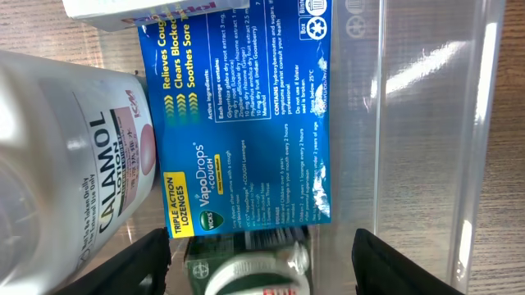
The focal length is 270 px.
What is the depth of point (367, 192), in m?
0.165
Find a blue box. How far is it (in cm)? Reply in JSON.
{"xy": [238, 61], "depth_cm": 10.9}
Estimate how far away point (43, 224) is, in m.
0.061
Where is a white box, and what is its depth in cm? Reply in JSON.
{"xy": [110, 15], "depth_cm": 7.6}
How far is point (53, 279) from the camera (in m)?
0.066
